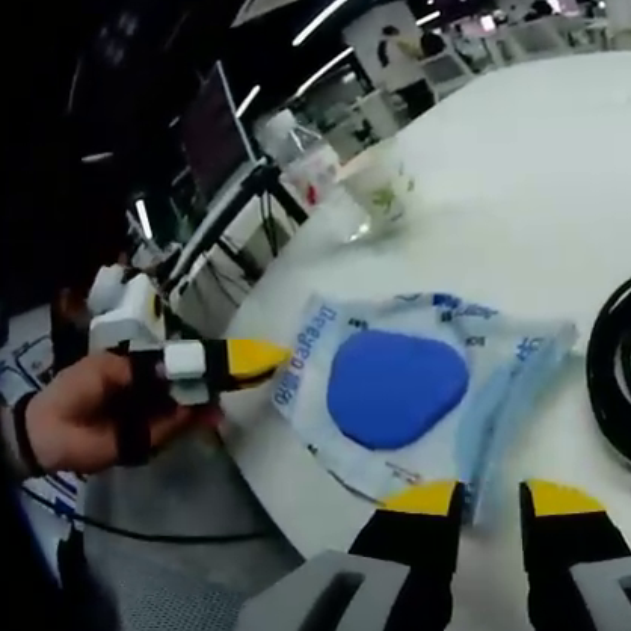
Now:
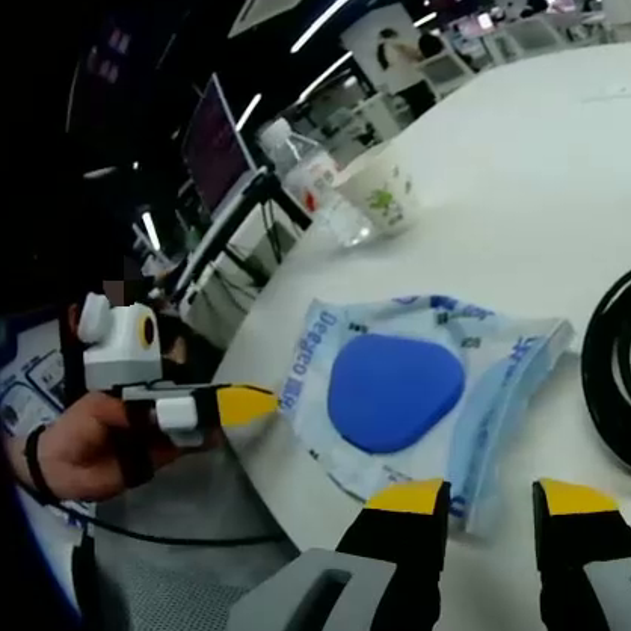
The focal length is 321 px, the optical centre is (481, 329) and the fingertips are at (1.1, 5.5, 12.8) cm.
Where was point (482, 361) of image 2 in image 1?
[487, 360]
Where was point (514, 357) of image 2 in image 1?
[519, 356]
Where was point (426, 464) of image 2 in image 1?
[431, 461]
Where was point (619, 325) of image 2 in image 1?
[622, 328]
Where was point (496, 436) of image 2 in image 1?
[501, 434]
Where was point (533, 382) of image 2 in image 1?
[538, 382]
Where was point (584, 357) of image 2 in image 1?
[589, 358]
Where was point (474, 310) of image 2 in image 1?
[478, 309]
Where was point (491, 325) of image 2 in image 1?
[495, 324]
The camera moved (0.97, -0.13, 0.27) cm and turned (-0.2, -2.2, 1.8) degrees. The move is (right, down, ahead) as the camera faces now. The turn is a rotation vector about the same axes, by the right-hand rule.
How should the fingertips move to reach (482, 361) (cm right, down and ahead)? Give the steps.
Same point in image 1: (487, 360)
Lens distortion: small
With the camera's turn undone = (487, 360) rotated by (0.2, 2.2, -1.8) degrees = (500, 359)
Parallax in x = 500 − 482 = 18 px
Pixels from centre = 500 − 481 = 19 px
Depth = (focal length × move right − pixels from centre × move ahead) / parallax = (321 × 0.97 − 19 × 0.27) / 18 = (311.37 − 5.13) / 18 = 306.24 / 18 = 17.0 cm
Right of the camera = (x − centre x) × depth / focal length = (482 − 481) × 17.0 / 321 = 0.1 cm
Down from the camera = (y − centre y) × depth / focal length = (361 − 329) × 17.0 / 321 = 1.7 cm
Offset = (right, down, depth) − fingertips = (0.1, 1.7, 17.0) − (1.1, 5.5, 12.8) = (-1.0, -3.8, 4.2) cm
Between the fingers? no
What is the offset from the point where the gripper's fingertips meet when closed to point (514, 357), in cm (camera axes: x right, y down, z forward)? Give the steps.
Same point in image 1: (519, 356)
Lens distortion: small
With the camera's turn undone = (519, 356) rotated by (0.2, 2.2, -1.8) degrees = (532, 354)
Parallax in x = 532 − 514 = 18 px
Pixels from centre = 532 − 481 = 51 px
Depth = (focal length × move right − pixels from centre × move ahead) / parallax = (321 × 0.97 − 51 × 0.27) / 18 = (311.37 − 13.77) / 18 = 297.6 / 18 = 16.5 cm
Right of the camera = (x − centre x) × depth / focal length = (514 − 481) × 16.5 / 321 = 1.7 cm
Down from the camera = (y − centre y) × depth / focal length = (357 − 329) × 16.5 / 321 = 1.4 cm
Offset = (right, down, depth) − fingertips = (1.7, 1.4, 16.5) − (1.1, 5.5, 12.8) = (0.6, -4.1, 3.7) cm
Between the fingers? no
